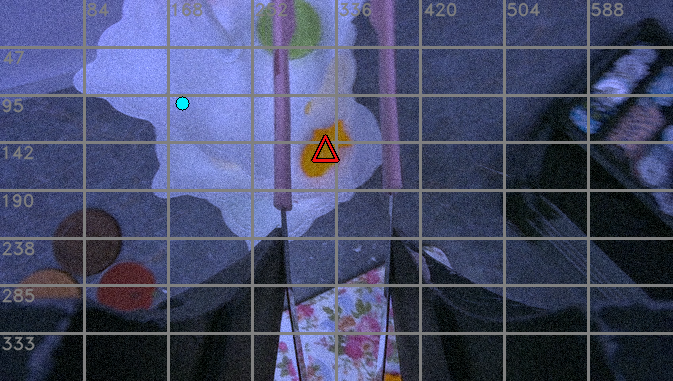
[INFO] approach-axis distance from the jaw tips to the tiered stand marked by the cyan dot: 11.0 cm.
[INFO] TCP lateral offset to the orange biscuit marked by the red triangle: Left 1.3 cm.
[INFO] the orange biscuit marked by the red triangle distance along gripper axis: 16.9 cm.
